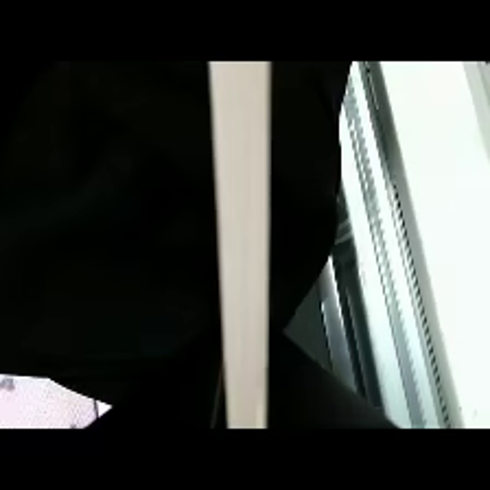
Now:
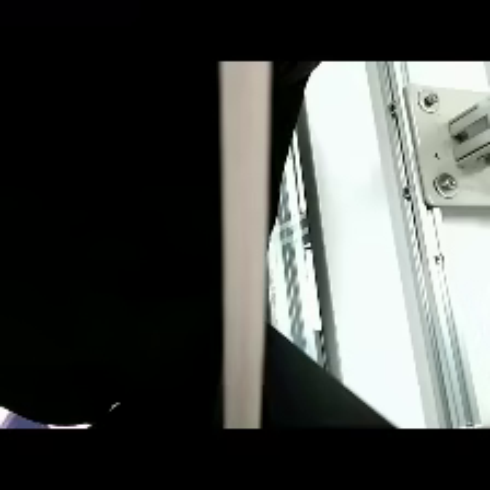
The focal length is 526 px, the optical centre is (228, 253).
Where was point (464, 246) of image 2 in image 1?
out of view
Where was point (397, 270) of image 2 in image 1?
out of view
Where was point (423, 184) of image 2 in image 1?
out of view
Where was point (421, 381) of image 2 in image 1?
out of view
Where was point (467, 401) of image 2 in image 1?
out of view
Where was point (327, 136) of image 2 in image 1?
[409, 85]
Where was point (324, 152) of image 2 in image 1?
[407, 102]
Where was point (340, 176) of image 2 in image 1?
[427, 126]
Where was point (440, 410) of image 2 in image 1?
out of view
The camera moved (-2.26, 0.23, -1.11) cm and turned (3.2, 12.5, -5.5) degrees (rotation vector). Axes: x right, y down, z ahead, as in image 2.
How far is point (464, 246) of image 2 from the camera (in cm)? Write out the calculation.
Match in image 1: out of view, so can't triangulate
Depth by eye ≈ 41.2 cm
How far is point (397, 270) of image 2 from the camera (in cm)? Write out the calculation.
Match in image 1: out of view, so can't triangulate
Depth by eye ≈ 39.0 cm
